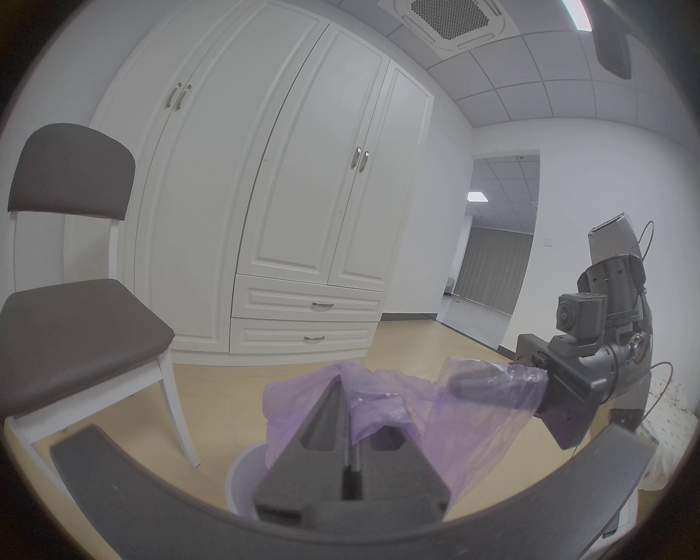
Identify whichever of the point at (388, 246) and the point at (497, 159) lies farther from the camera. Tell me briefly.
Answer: The point at (497, 159).
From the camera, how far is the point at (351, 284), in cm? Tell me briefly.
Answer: Estimated at 94.7 cm.
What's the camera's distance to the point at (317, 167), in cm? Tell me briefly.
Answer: 69.8 cm.
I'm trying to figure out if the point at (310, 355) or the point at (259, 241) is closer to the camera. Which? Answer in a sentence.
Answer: It looks like the point at (259, 241) is nearer.
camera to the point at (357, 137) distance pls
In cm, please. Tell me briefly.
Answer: Approximately 73.6 cm.
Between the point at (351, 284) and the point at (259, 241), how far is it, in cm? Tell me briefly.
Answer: roughly 47.9 cm
